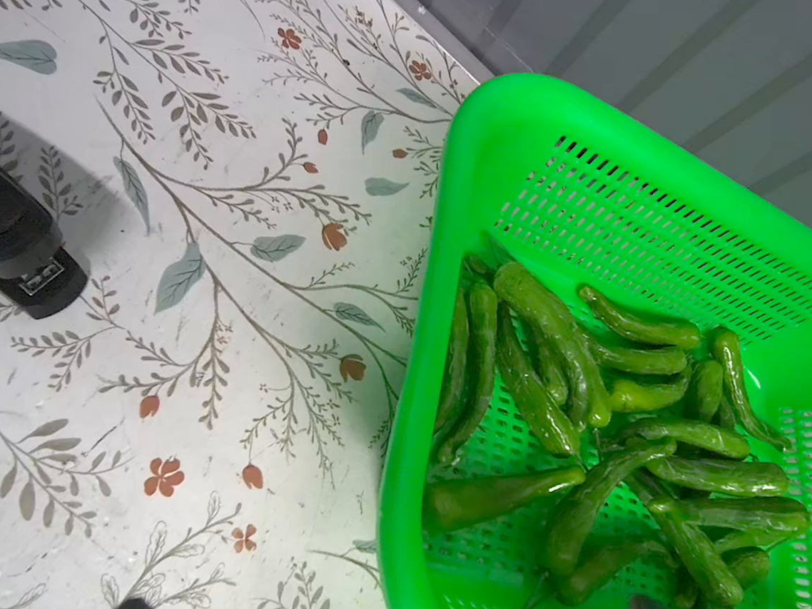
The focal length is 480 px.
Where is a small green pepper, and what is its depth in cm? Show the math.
Position in the image: (663, 333)
Endpoints: (588, 305), (698, 345)
Size in the image = √((698 − 588)² + (345 − 305)²) = 117 px
Physical size ≈ 8.6 cm
Depth = focal length × physical size / size in the image = 480 × 8.6 / 117 = 35.3 cm
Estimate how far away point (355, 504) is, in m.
0.247
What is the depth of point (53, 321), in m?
0.216
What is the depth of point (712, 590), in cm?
28.0
